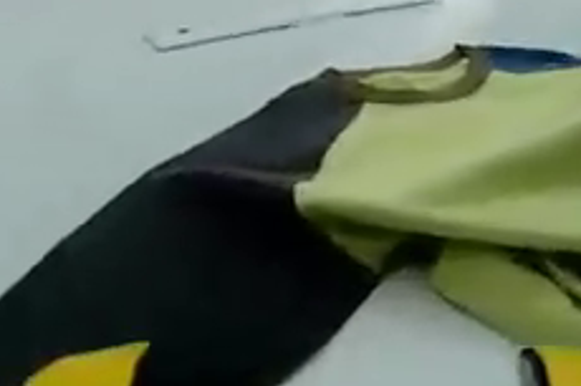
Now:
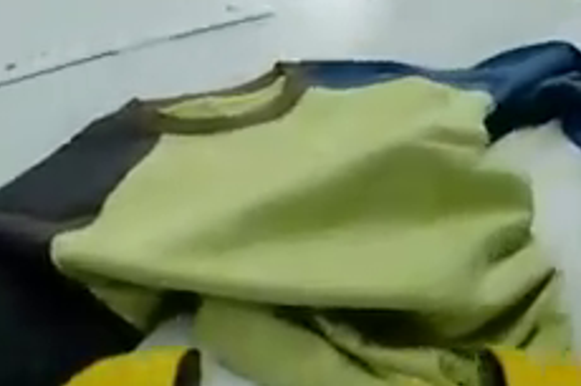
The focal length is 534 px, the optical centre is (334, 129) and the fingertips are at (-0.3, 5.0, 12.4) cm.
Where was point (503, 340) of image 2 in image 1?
out of view
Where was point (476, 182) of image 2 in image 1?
out of view
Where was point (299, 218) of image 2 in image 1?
[515, 177]
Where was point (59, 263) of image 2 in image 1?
[302, 208]
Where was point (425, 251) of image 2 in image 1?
out of view
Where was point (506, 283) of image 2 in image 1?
out of view
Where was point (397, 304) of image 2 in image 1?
out of view
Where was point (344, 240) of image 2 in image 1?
[559, 197]
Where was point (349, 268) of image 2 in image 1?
[568, 220]
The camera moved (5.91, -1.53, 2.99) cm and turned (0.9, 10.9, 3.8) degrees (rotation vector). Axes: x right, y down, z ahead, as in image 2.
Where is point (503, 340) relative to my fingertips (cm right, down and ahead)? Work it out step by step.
In image 1: out of view, so can't triangulate
Depth: about 18.6 cm
Right of the camera: about 6.5 cm
Down from the camera: about 8.1 cm
Offset = (right, down, depth) - fingertips = (6.5, 8.1, 18.6) - (-0.3, 5.0, 12.4) = (6.8, 3.1, 6.2) cm
Is that point where the fingertips would close? no
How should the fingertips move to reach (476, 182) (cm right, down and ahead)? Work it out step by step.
In image 1: out of view, so can't triangulate
Depth: about 22.6 cm
Right of the camera = (x - centre x) * depth / focal length = (476 - 334) * 22.6 / 534 = 6.0 cm
Down from the camera = (y - centre y) * depth / focal length = (182 - 129) * 22.6 / 534 = 2.2 cm
Offset = (right, down, depth) - fingertips = (6.0, 2.2, 22.6) - (-0.3, 5.0, 12.4) = (6.3, -2.8, 10.2) cm
Is that point where the fingertips would close? no
